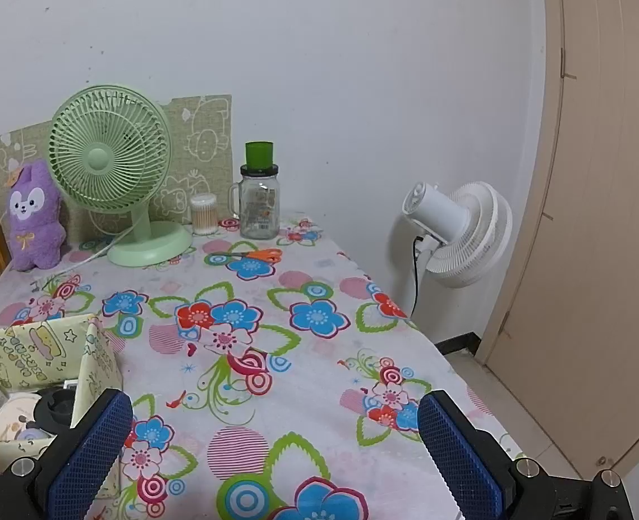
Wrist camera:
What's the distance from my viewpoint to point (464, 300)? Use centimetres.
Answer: 128.6 centimetres.
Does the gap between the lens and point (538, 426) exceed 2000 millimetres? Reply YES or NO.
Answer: NO.
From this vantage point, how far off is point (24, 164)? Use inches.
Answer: 20.0 inches.
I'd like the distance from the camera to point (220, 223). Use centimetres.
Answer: 73.7 centimetres.
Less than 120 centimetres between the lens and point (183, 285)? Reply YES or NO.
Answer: YES.
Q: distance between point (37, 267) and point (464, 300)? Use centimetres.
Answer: 137.9 centimetres.
